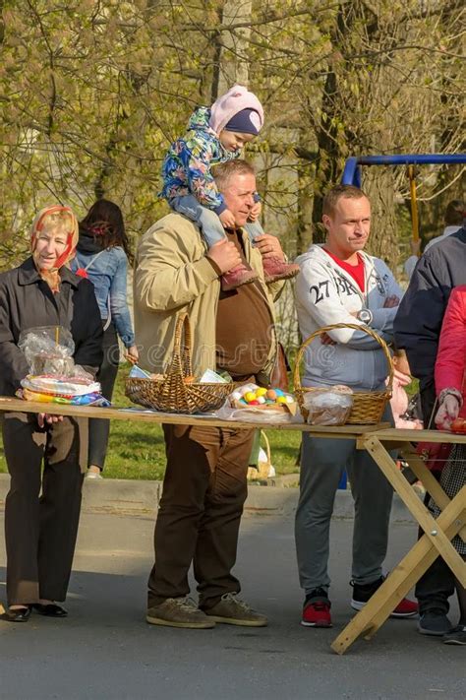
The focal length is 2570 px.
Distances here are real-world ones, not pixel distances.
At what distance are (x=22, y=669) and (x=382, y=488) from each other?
236 centimetres

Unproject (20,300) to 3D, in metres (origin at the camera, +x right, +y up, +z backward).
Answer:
(-0.95, 0.22, -11.46)

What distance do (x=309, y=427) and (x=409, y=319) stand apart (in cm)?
109

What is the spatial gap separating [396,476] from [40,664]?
157 cm

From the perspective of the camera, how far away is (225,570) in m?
11.5

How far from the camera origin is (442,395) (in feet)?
34.3

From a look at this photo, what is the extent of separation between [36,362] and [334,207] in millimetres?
1562

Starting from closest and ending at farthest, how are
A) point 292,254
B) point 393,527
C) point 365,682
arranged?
point 365,682 → point 393,527 → point 292,254

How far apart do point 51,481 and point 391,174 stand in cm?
1095

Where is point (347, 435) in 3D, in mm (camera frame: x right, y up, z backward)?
(457, -341, -10246)

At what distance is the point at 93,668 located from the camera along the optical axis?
998cm

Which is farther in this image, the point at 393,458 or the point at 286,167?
the point at 286,167

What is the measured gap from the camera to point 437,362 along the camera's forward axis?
35.0 feet

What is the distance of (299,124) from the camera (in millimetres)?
23941

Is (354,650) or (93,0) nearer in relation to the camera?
(354,650)

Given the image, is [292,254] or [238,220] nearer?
[238,220]

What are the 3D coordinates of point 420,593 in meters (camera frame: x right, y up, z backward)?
(0.81, -1.06, -11.18)

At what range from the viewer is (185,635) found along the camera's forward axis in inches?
432

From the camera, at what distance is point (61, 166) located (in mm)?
22276

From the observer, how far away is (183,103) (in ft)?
72.5

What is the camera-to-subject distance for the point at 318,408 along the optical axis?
10.2 m

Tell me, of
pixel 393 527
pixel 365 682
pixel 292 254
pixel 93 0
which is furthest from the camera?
pixel 292 254

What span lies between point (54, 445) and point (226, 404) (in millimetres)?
1054
